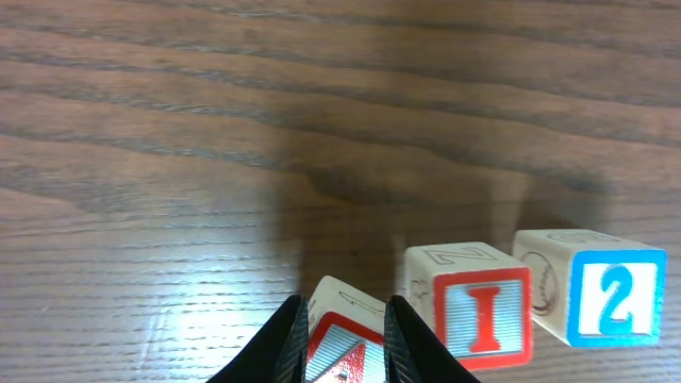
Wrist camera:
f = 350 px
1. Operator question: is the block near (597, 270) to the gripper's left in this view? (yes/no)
no
